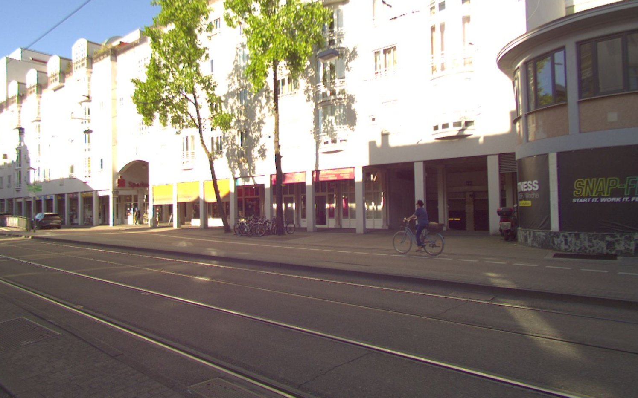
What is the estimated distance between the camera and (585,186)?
13.0 meters

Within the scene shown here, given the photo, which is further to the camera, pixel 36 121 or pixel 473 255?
pixel 36 121

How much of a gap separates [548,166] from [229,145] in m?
19.9

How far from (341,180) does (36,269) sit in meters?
18.9

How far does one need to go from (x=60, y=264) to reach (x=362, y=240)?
38.3 ft

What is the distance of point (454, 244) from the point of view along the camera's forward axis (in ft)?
52.5

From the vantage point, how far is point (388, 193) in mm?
25186

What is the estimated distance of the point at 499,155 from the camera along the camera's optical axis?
18988mm

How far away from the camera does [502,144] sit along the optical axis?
18.8 metres

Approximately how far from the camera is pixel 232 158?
1124 inches

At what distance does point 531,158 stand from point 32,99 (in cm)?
5441

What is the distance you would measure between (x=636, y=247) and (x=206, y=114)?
2521cm

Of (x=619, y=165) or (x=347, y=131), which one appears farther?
(x=347, y=131)

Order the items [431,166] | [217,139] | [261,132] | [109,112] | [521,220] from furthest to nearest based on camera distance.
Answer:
1. [109,112]
2. [217,139]
3. [261,132]
4. [431,166]
5. [521,220]

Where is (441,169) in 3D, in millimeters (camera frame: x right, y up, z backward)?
(6427, 1501, -23240)

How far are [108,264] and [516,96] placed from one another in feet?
48.5

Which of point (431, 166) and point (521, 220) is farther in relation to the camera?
point (431, 166)

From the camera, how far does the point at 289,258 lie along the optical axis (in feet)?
37.4

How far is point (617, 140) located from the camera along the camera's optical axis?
1248 cm

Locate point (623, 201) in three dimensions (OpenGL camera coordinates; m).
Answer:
(8.19, -0.06, -12.42)

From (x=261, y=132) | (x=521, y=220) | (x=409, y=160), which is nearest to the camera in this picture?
(x=521, y=220)

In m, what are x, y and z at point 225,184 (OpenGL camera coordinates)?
(-6.56, 0.95, -29.08)

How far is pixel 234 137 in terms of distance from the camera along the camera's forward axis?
28.4 m
